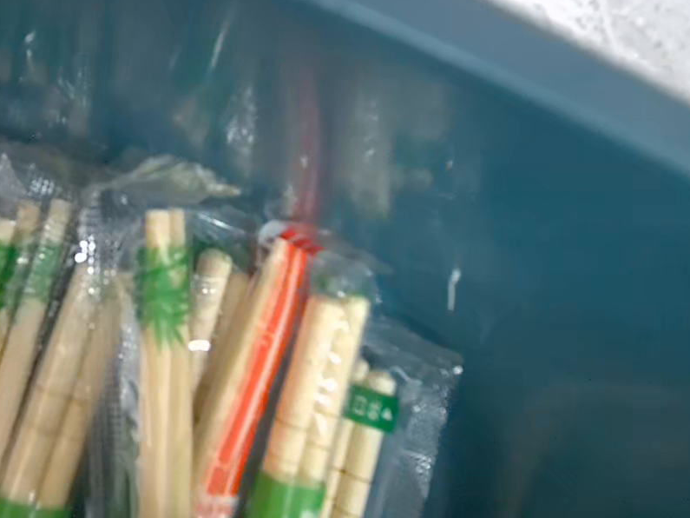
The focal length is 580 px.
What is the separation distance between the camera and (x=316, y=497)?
99 mm

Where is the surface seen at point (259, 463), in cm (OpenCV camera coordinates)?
(-1.4, 3.1, 9.6)

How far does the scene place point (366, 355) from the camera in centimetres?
11.2

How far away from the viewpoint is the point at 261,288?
3.79 inches

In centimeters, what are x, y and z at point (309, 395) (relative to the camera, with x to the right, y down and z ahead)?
(-0.7, 2.1, 9.9)

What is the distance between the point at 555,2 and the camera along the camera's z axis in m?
0.143

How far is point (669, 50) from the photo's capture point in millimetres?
162

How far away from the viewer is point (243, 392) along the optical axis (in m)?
0.093

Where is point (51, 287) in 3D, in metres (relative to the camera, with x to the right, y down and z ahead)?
(-0.042, 0.004, 0.078)

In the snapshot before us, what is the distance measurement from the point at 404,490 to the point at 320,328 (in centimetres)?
3.6

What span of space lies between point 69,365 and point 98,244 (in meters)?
0.017

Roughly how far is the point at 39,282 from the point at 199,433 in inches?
1.33

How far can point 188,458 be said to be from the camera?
8.2cm

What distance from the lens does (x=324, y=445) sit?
0.330 feet

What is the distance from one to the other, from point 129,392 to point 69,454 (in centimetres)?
1.2

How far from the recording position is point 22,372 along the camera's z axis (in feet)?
0.245

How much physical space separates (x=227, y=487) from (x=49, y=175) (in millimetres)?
54
